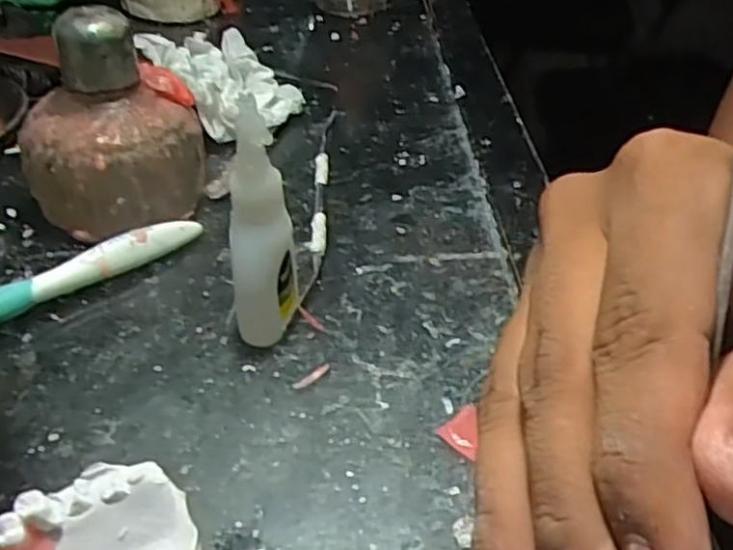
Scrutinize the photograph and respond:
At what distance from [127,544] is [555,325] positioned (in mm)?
124

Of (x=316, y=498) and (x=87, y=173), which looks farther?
(x=87, y=173)

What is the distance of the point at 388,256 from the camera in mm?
305

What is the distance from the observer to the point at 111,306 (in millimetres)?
276

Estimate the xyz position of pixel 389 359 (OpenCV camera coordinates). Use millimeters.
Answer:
(8, 30, 255)

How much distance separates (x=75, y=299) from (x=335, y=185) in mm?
131

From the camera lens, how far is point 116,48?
0.286m

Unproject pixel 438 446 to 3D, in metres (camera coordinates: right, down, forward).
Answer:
(0.023, 0.054, 0.226)

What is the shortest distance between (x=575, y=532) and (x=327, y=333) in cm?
15.0

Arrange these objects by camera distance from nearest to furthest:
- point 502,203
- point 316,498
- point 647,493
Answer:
point 647,493 → point 316,498 → point 502,203

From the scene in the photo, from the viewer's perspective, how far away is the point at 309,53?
483mm

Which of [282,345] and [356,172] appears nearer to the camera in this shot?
[282,345]

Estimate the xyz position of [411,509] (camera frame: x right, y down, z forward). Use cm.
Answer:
(1.3, 6.9, 20.9)

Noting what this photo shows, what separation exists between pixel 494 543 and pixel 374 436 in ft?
0.297

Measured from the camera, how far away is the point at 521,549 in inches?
5.48

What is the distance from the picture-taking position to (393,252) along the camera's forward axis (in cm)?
30.7

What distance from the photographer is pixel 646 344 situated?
129 millimetres

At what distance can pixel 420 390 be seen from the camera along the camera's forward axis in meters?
0.245

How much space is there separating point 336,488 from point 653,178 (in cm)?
12.6

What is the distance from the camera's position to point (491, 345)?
26.1 cm

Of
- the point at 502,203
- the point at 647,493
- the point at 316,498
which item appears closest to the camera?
the point at 647,493

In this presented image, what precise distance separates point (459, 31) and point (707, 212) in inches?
16.54
